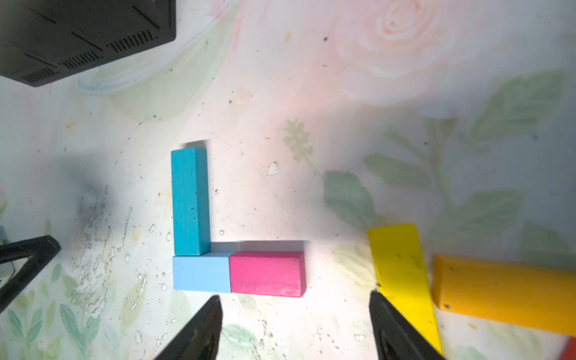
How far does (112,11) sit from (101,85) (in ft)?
0.340

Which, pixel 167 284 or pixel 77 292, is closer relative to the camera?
pixel 167 284

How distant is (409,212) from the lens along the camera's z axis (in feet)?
0.462

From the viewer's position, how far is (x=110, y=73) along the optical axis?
0.243m

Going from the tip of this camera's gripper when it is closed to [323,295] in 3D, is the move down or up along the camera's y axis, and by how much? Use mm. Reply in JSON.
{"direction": "down", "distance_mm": 29}

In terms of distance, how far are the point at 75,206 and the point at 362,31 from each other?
0.366 meters

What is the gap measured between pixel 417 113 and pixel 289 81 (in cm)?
10.0

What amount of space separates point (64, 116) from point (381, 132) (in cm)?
38.8

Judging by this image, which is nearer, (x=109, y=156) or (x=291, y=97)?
(x=291, y=97)

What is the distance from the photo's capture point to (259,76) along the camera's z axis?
0.180m

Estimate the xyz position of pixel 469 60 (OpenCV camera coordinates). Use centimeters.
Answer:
(11.9, -7.6, 13.3)

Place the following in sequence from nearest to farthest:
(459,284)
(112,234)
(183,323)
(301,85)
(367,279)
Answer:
(459,284), (367,279), (301,85), (183,323), (112,234)

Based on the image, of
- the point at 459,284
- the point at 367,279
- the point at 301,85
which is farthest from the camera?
the point at 301,85

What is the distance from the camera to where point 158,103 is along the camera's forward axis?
0.217m

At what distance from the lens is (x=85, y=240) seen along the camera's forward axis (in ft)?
0.808

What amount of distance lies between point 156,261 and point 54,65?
25.7cm

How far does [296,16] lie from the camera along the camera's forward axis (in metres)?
0.171

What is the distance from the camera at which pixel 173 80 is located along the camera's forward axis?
0.212 m

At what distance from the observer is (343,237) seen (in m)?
0.153

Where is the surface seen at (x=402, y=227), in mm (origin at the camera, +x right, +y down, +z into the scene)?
(73, 27, 129)

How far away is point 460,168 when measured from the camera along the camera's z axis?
0.133 metres

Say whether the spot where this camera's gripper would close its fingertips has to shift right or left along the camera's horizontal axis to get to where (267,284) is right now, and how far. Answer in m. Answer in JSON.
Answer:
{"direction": "left", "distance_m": 0.020}

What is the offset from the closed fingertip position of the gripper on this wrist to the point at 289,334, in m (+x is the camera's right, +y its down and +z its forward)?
(-0.004, 0.063, 0.069)

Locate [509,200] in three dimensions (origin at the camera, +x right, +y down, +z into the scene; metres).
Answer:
(0.137, 0.010, 0.124)

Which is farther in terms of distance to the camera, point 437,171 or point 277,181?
point 277,181

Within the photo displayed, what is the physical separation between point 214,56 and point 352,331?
0.823 ft

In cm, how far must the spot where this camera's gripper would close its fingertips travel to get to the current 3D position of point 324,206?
7.6
